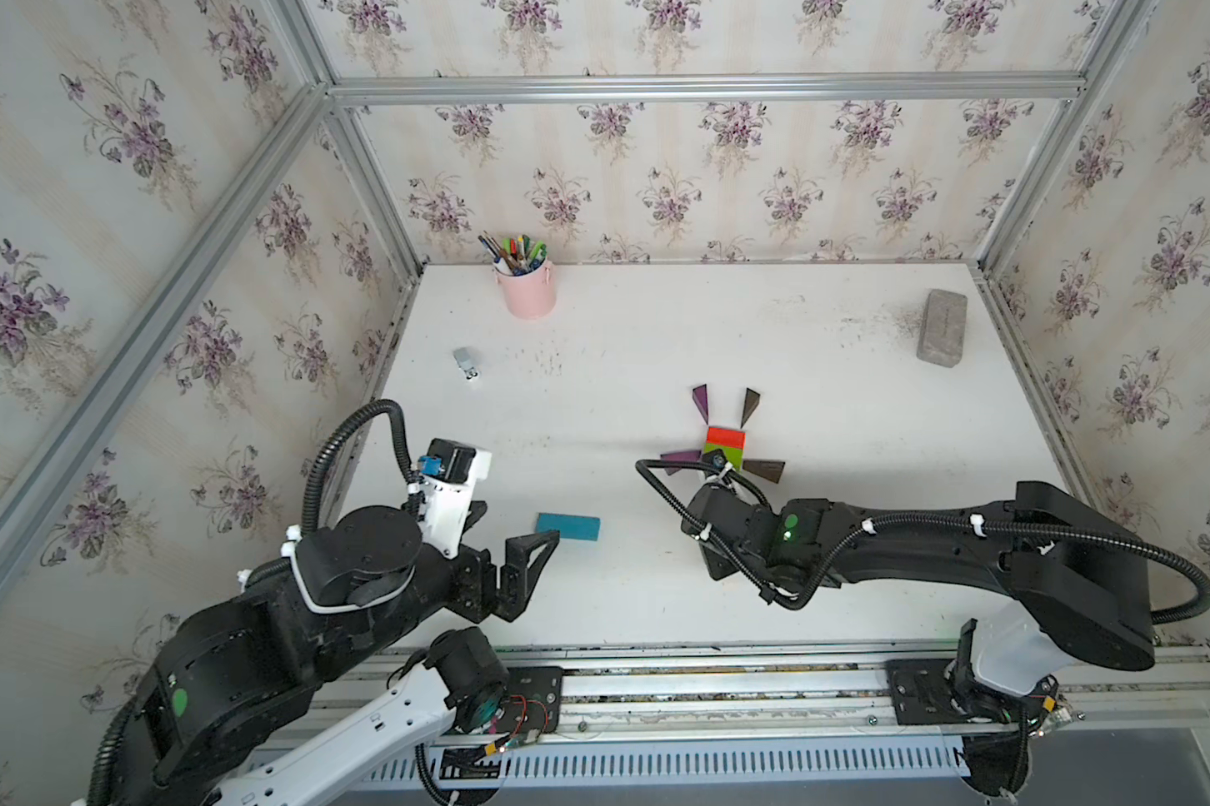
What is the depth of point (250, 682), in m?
0.374
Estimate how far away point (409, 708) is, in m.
0.601
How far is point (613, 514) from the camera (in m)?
0.912
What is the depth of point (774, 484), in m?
0.924
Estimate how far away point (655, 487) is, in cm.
63.7
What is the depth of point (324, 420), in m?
0.965
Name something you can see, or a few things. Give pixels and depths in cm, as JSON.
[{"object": "red rectangular block", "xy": [717, 436], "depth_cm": 96.1}, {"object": "aluminium mounting rail", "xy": [630, 692], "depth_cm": 75.7}]
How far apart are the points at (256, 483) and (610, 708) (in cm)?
55.6
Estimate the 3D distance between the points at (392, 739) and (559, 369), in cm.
58.4
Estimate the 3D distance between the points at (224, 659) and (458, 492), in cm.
17.4
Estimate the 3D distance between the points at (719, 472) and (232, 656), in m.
0.485
